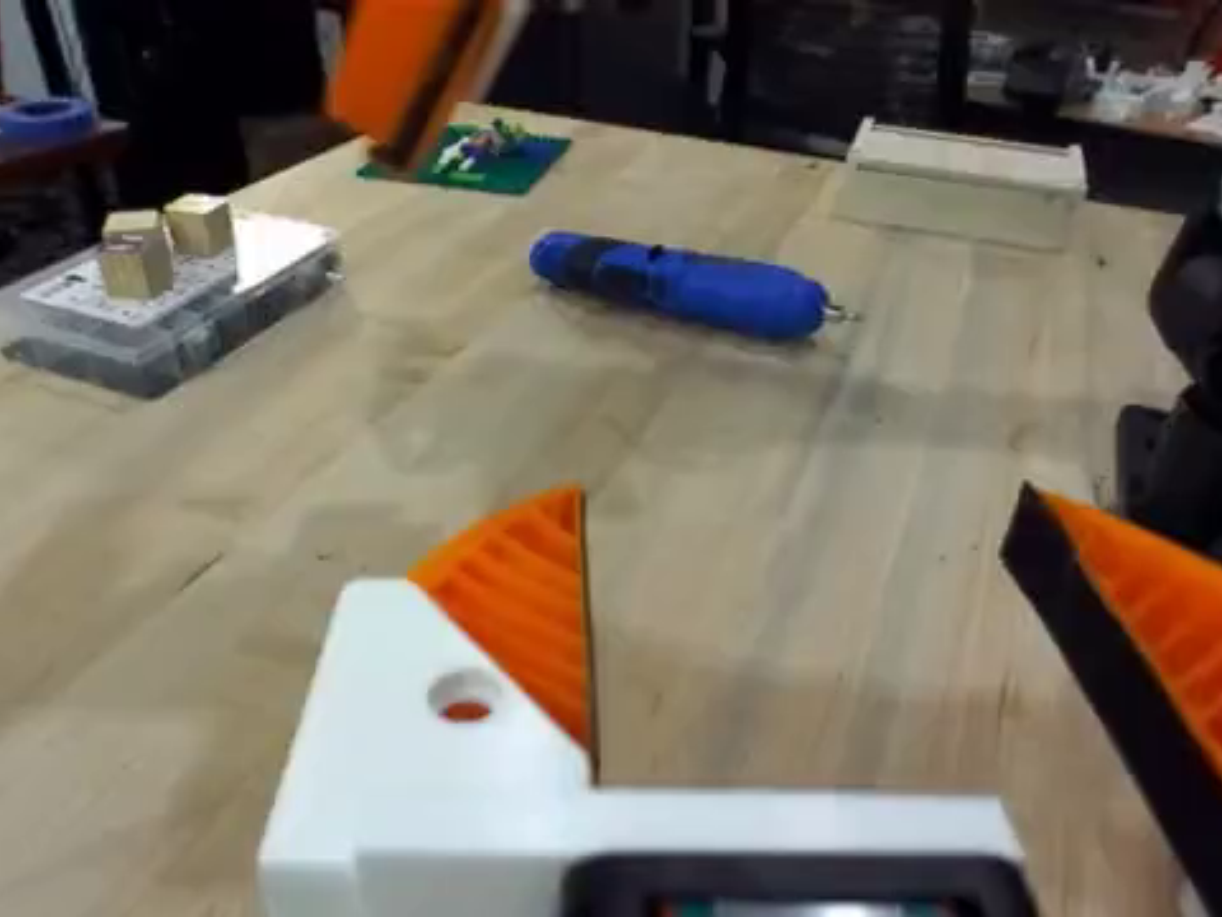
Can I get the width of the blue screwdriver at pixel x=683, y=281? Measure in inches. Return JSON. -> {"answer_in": 1.8}
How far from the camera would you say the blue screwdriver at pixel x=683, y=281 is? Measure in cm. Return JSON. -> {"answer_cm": 59.8}
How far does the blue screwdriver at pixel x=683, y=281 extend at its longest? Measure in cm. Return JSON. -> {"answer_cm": 20.7}
